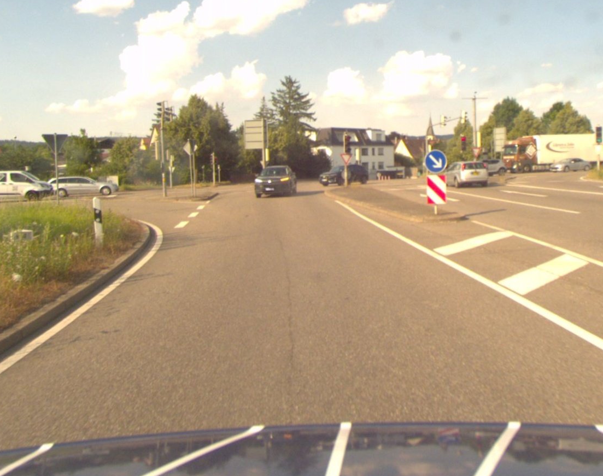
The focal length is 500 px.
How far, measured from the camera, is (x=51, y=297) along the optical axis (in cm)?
668

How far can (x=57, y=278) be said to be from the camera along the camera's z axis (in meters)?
7.38

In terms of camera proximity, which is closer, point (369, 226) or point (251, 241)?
point (251, 241)

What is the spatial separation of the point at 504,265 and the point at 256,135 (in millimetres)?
42402

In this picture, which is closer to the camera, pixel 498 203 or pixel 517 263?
pixel 517 263

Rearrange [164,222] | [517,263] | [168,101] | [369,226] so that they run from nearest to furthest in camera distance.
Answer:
[517,263] < [369,226] < [164,222] < [168,101]

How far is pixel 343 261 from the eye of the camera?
341 inches

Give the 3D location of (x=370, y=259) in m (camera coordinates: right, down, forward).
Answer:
(1.24, 0.36, 8.68)

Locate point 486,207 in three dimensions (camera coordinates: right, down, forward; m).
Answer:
(6.30, -1.03, 16.24)

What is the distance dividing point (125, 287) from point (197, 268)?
4.46 feet

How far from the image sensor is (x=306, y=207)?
20.0 metres

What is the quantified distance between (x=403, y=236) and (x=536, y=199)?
32.0ft

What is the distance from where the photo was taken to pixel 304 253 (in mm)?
9765

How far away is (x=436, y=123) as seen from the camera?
4896 cm

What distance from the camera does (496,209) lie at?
15.6 meters

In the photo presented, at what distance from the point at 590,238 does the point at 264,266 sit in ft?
20.8

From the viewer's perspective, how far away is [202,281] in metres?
7.86

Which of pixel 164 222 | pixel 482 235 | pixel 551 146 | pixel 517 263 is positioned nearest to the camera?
pixel 517 263

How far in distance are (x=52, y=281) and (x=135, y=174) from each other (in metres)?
52.4

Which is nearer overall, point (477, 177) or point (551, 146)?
point (477, 177)

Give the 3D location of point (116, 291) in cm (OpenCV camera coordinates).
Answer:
(-263, 73, 766)

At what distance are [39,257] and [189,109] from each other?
4761cm

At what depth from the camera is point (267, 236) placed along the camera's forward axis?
12.3m
